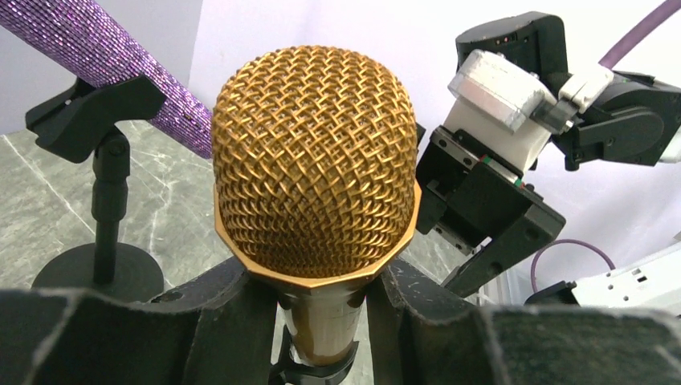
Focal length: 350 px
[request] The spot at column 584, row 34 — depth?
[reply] 52.2 centimeters
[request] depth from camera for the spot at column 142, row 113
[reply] 23.5 centimeters
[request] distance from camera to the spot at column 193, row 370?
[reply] 5.8 centimeters
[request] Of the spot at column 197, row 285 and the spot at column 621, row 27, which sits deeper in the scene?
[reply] the spot at column 621, row 27
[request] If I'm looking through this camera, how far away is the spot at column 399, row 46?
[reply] 60.1 centimeters
